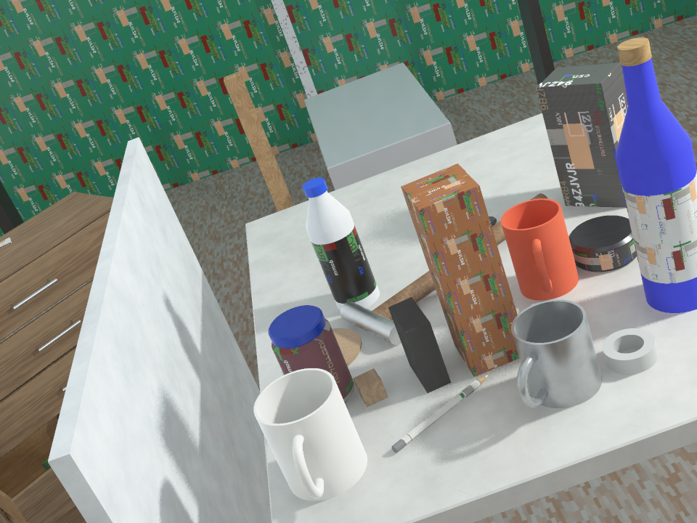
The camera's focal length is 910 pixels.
The pencil @ (438,415) and the point at (308,340) sit about 16 centimetres from each other.
The camera sees the bottle @ (658,186) at a depth of 93 centimetres.
In the real scene, the bottle @ (658,186) and the box @ (420,344) are separated by 30 centimetres, point to point.
Comparing how far the point at (516,280) and the box @ (420,344) are from the camera, the farther is the point at (516,280).
The point at (439,288) sits 101 centimetres from the camera.
A straight line from the point at (439,288) to the point at (516,280) would be 20 centimetres long.
Between the point at (308,340) and the point at (2,298), the one closer to the camera is the point at (308,340).
